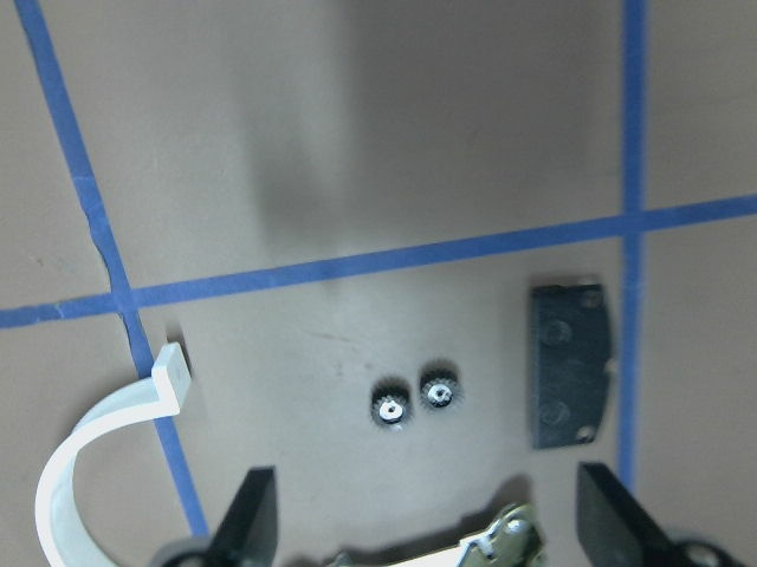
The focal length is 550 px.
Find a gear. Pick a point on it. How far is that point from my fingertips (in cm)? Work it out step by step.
Where the fingertips would meet: at (424, 482), depth ≈ 16.0 cm
Gear: at (440, 386), depth ≈ 27.9 cm
Forward = object depth - fingertip depth = 27.9 - 16.0 = 11.9 cm
Right of the fingertips ≈ 1.8 cm
Down from the fingertips ≈ -0.6 cm
Total distance = √(forward² + right² + down²) = √(11.9² + 1.8² + (-0.6)²) = 12.1 cm
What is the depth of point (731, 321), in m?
0.28
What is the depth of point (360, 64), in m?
0.23
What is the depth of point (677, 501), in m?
0.32
